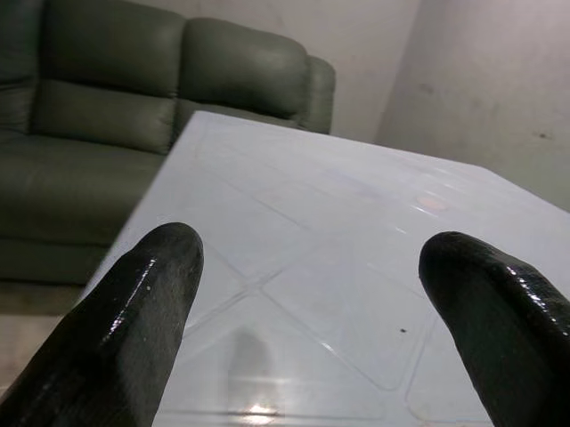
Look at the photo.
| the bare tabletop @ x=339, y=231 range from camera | 14.6 in. |
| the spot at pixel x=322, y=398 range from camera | 7.0 in. |
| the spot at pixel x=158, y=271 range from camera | 2.9 in. |
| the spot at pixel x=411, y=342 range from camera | 9.2 in. |
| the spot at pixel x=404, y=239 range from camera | 15.4 in. |
